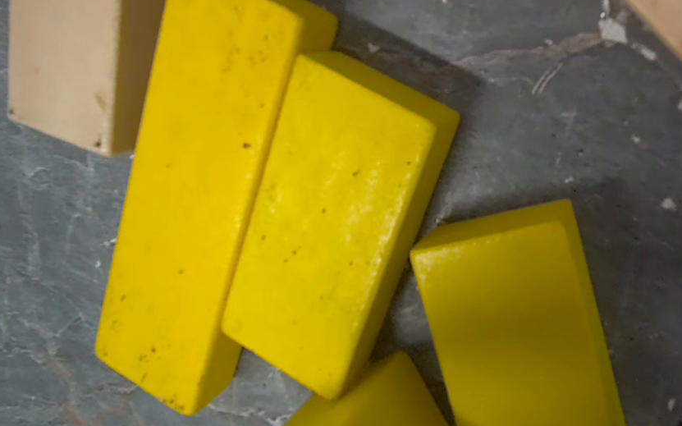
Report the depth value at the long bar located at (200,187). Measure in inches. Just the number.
4.9
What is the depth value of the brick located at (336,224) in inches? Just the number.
4.4
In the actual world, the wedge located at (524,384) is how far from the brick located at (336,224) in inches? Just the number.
1.8
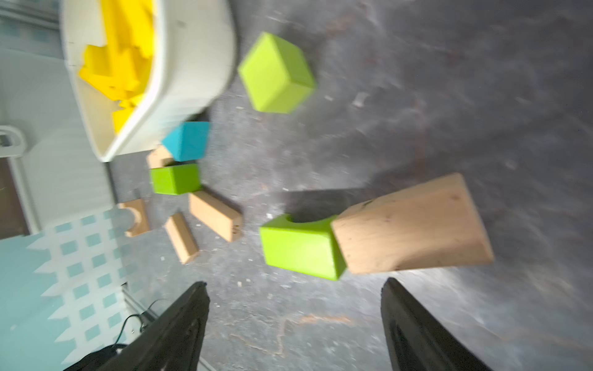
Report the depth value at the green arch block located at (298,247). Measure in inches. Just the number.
5.3
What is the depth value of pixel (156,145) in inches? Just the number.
9.9
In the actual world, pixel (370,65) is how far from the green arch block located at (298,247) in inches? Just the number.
4.3
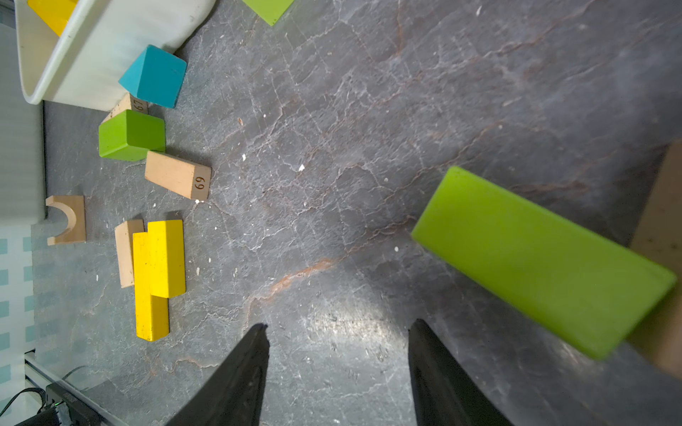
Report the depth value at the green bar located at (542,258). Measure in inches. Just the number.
2.8
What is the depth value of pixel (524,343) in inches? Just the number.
3.8
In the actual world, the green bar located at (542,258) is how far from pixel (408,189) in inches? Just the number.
2.3
